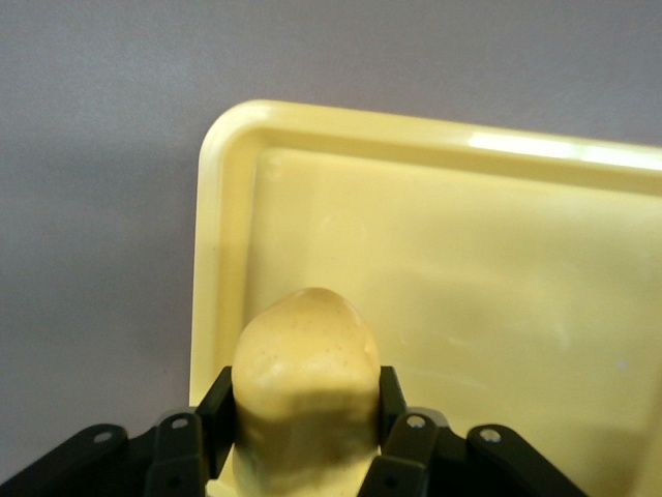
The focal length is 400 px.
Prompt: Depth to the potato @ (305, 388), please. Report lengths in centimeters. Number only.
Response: 12.2

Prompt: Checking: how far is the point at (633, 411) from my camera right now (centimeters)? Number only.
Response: 25.7

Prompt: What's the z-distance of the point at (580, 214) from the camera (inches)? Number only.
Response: 9.4

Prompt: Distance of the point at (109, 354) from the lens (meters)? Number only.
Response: 0.288

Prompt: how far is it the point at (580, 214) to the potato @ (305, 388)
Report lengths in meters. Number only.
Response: 0.205

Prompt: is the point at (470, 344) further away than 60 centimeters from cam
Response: No.

